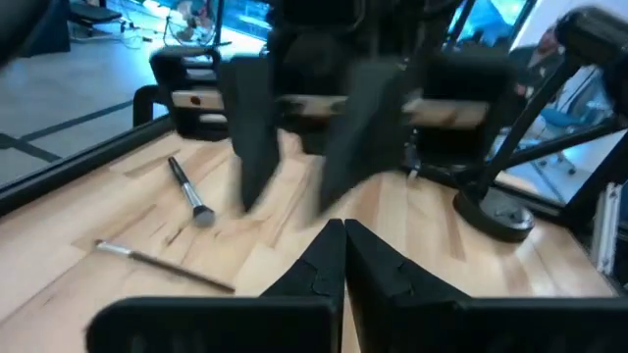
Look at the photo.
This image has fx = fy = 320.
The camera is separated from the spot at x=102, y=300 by 0.26 m.
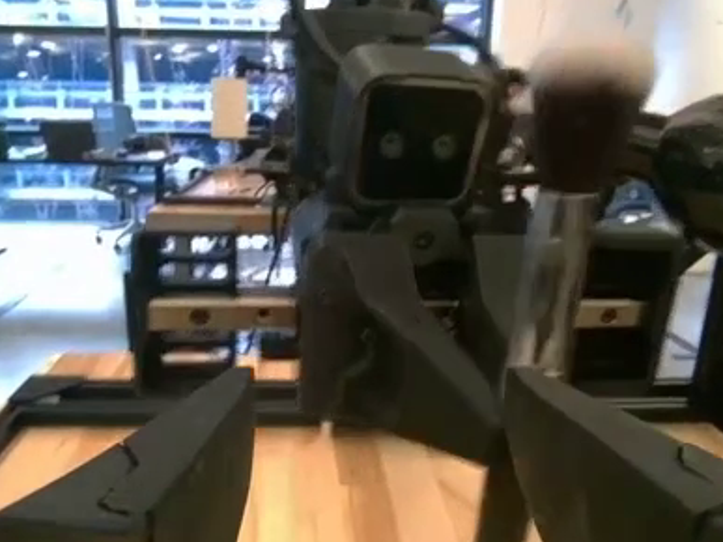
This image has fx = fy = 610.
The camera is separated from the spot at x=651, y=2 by 3.88 m.
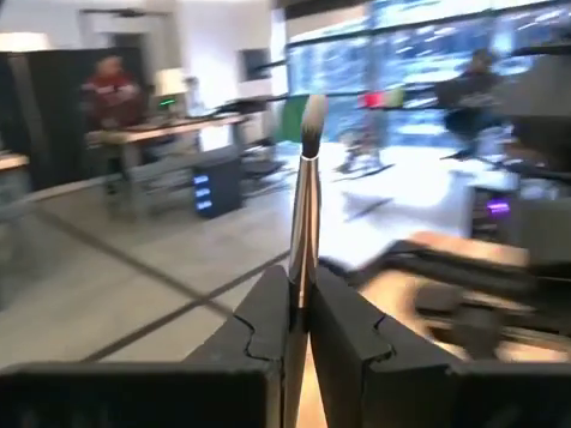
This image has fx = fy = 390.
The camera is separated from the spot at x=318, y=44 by 4.96 m.
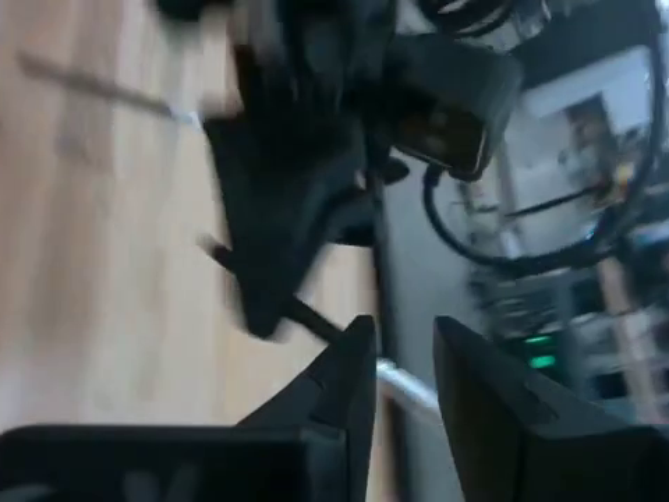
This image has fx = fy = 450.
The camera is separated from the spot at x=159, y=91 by 0.39 m.
